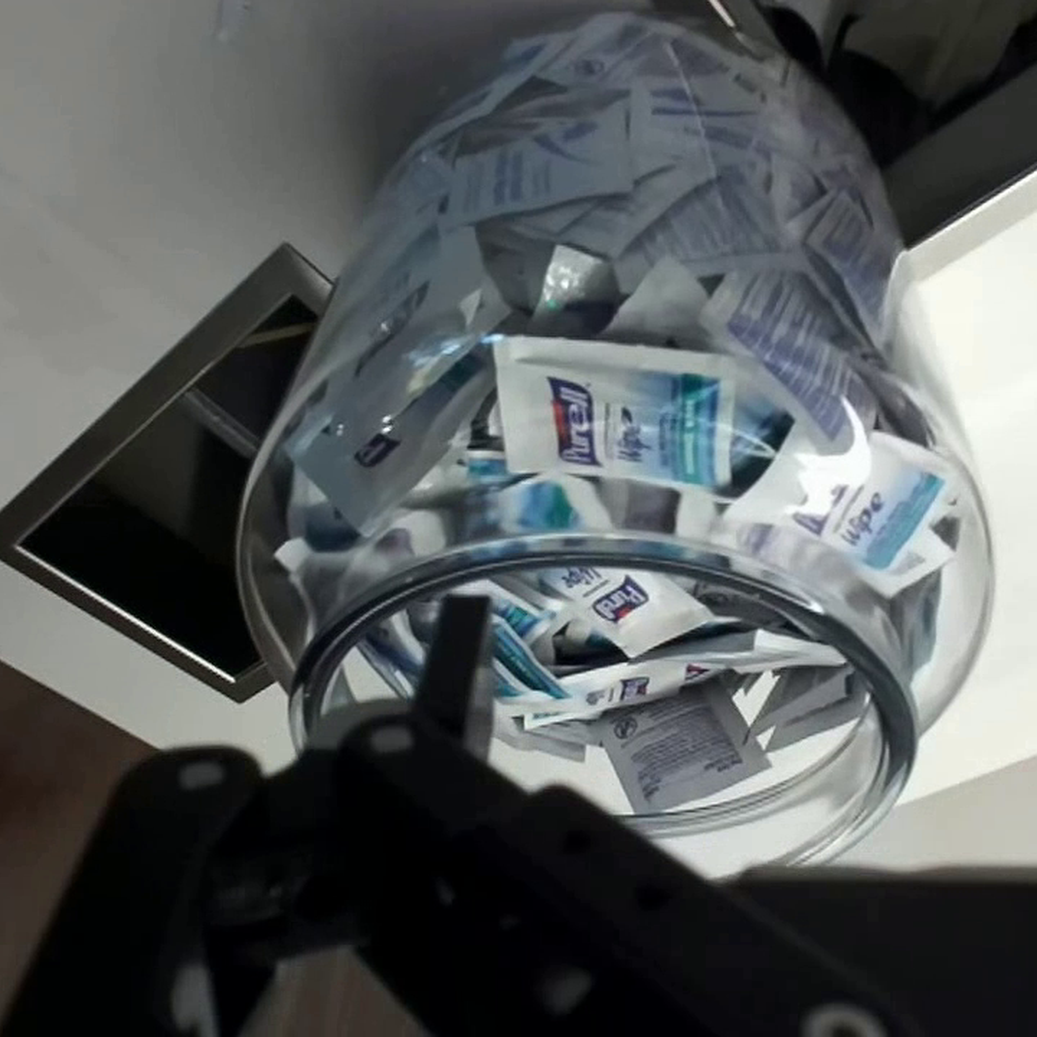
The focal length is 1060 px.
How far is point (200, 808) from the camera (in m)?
0.102
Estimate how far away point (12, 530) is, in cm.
58.9
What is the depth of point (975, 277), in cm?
45.6
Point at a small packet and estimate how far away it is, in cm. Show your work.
Pixel: (634, 398)
Edges: (501, 400), (731, 422)
Size in pixels = sqrt((731 - 501)^2 + (422 - 400)^2) = 231 px
Actual size ≈ 5.9 cm
Distance from the camera = focal length * actual size / size in pixels = 1060 * 5.9 / 231 = 27.1 cm
